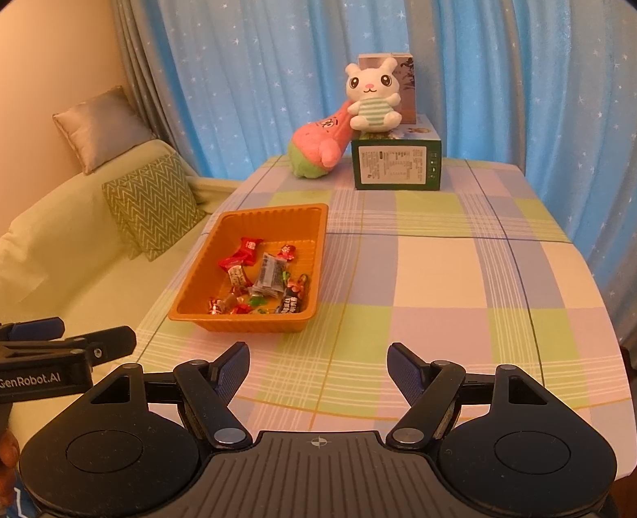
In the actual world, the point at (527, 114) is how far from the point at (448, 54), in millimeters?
288 millimeters
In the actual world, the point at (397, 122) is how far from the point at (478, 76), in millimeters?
436 millimeters
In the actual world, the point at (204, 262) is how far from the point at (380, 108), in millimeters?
485 millimeters
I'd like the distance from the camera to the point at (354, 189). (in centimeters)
71.4 centimeters
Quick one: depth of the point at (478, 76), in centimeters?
71.9 centimeters
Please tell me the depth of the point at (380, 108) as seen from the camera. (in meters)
0.607 meters
